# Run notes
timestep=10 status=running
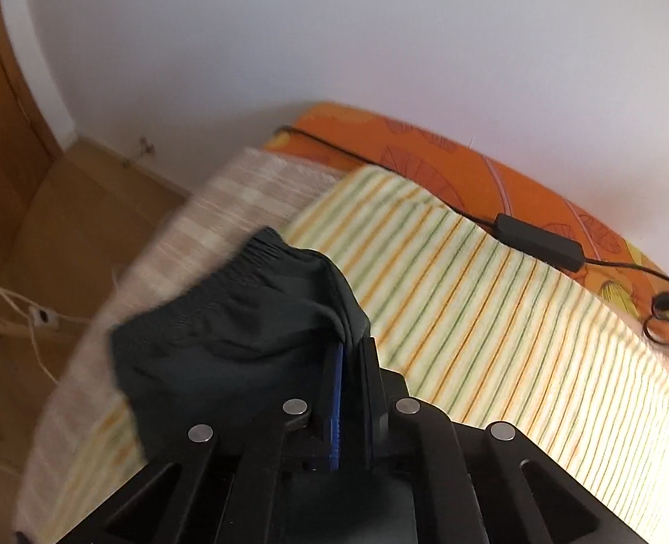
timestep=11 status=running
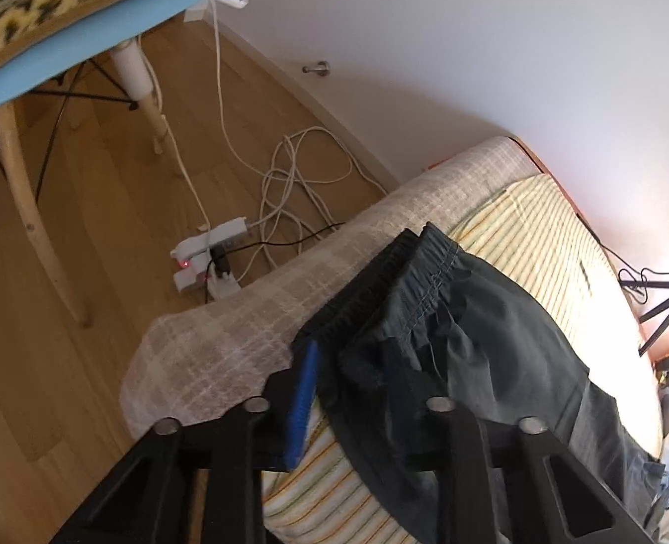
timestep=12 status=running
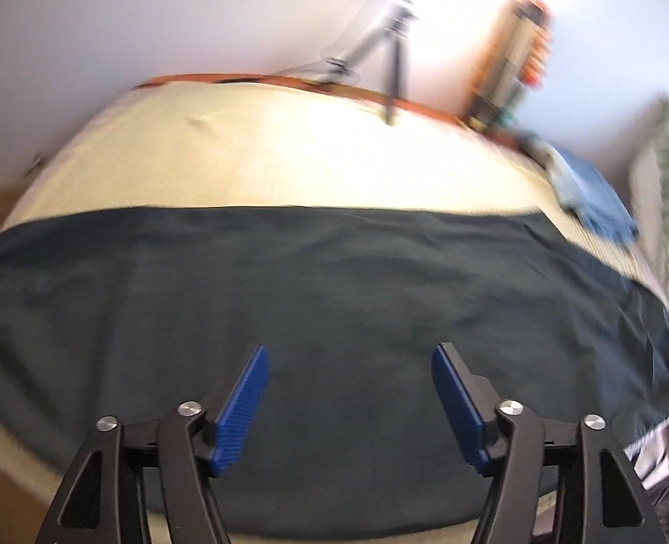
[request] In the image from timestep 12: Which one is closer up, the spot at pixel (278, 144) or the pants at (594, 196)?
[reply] The spot at pixel (278, 144) is closer.
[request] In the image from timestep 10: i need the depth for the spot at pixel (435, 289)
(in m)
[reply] I'd say 0.160 meters.
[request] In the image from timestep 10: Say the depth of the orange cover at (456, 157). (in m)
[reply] Roughly 0.222 meters.
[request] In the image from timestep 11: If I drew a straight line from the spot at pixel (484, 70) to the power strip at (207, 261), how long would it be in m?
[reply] About 0.628 meters apart.
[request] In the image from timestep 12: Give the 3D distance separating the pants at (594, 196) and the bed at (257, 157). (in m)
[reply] It's about 0.660 meters.
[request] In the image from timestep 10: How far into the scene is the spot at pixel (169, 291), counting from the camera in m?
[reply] Looks like 0.165 meters.
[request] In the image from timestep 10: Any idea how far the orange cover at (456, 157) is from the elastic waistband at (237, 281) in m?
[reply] The distance is about 0.190 meters.
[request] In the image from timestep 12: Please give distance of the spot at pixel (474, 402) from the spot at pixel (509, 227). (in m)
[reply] About 0.307 meters.
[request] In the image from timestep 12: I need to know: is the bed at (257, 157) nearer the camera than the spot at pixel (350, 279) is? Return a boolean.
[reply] false
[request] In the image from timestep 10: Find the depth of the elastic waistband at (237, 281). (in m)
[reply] I'd say 0.158 meters.
